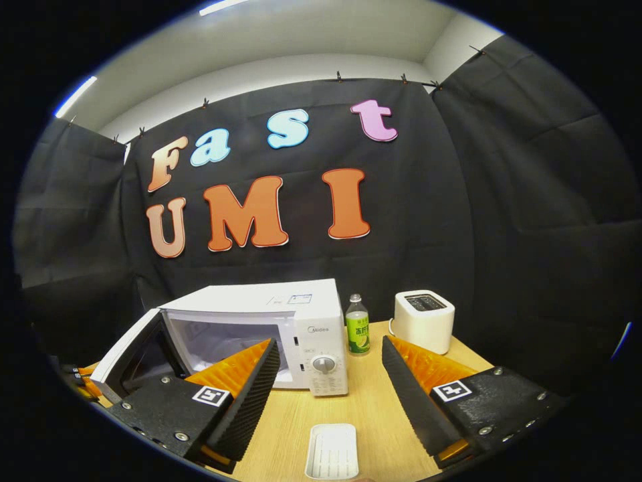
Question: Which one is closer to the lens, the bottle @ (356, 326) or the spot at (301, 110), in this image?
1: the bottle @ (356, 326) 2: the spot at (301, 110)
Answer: 1

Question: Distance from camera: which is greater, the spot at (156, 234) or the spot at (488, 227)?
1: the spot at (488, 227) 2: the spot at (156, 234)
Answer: 2

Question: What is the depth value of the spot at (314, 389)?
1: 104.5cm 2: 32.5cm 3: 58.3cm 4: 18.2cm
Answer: 2

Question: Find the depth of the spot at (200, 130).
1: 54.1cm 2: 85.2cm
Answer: 2

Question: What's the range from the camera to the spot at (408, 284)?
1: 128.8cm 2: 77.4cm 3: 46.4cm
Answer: 2

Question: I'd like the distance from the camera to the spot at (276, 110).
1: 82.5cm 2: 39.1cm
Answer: 1

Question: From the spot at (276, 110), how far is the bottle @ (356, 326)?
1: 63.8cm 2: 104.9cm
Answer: 2

